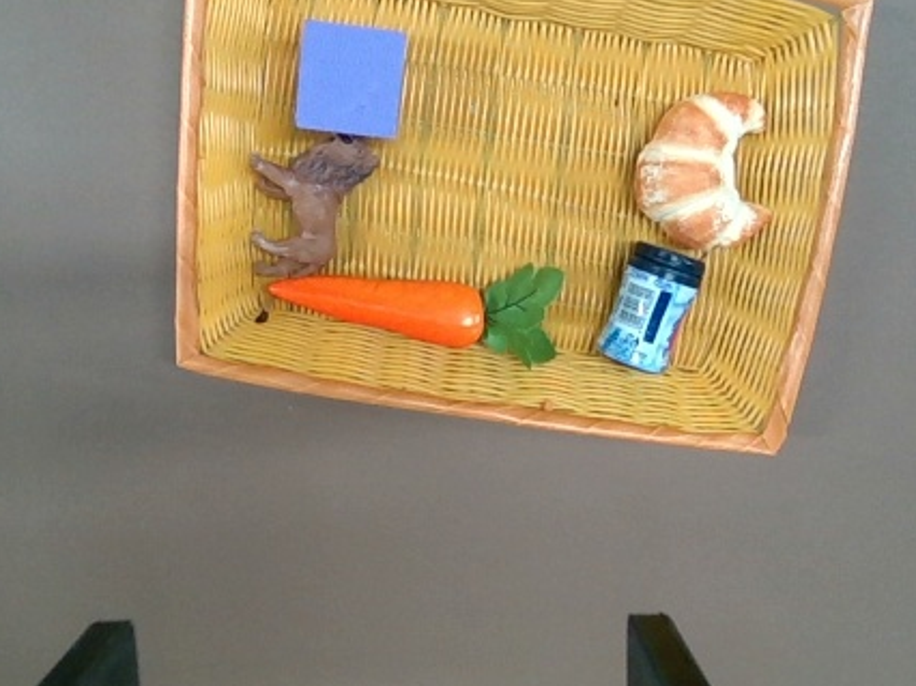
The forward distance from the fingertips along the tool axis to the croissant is 357 millimeters.
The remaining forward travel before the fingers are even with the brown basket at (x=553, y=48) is 393 millimeters.
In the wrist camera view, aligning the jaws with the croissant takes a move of 164 millimeters to the right and 106 millimeters up.
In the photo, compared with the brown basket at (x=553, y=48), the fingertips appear lower.
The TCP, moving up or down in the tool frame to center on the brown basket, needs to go 194 millimeters up.
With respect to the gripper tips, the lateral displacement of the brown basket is 86 millimeters to the right.
